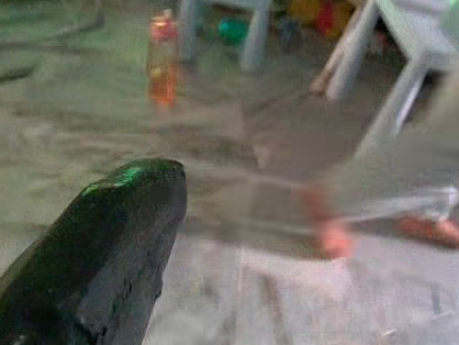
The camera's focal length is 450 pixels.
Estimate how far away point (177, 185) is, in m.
0.10
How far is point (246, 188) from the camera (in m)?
1.16
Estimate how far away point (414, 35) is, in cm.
105.0
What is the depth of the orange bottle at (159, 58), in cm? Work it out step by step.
True size ≈ 8.0 cm
Endpoints: (147, 58), (177, 58)
Size in the image = 177 − 147 = 30 px
Distance from the camera = focal length × true size ÷ size in the image = 450 × 8.0 ÷ 30 = 120.0 cm
